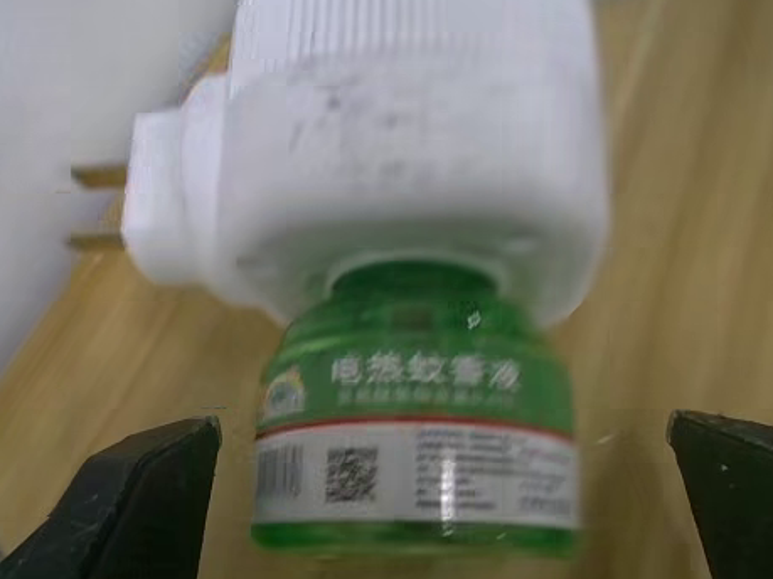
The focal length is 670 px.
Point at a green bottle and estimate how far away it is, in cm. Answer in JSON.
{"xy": [415, 433], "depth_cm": 7.9}
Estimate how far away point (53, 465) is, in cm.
13.4
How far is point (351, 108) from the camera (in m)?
0.074
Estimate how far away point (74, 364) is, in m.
0.145
